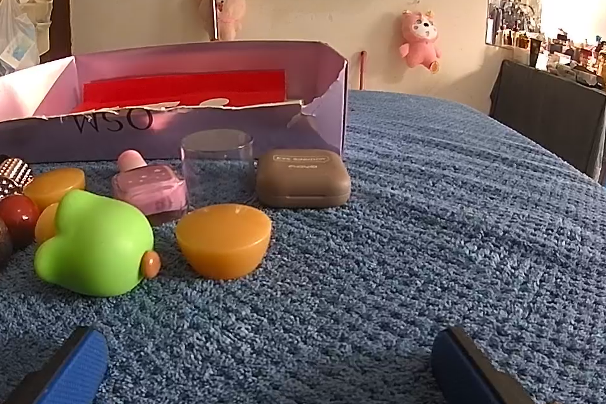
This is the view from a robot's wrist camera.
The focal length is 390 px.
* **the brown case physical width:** 1.9 inches
